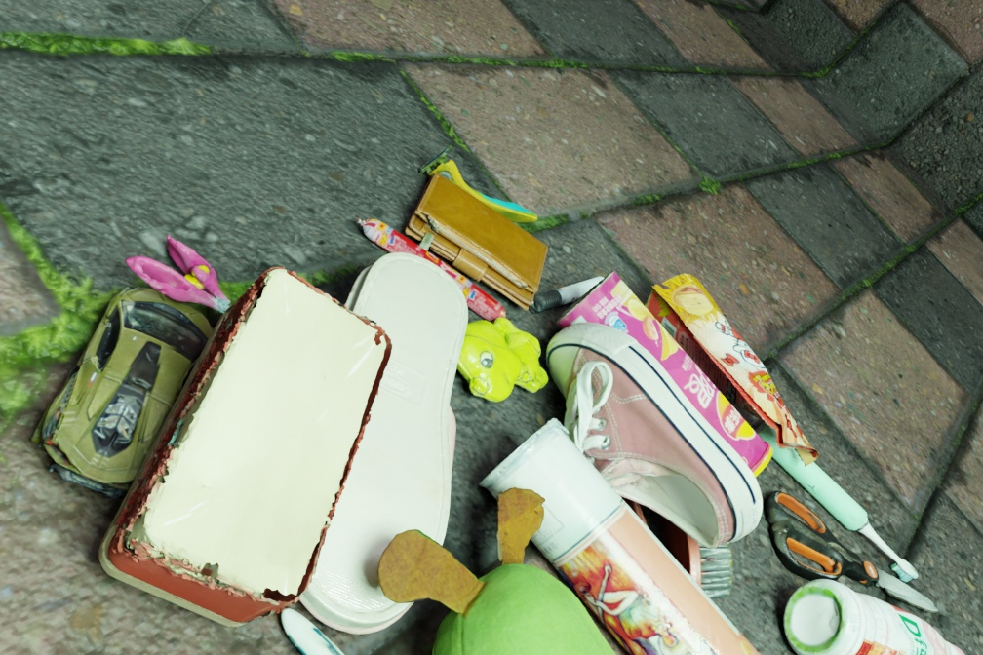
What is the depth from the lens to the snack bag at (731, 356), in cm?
86.6
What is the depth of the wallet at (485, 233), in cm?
80.8
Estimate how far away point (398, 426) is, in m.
0.546
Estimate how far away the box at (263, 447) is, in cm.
45.1
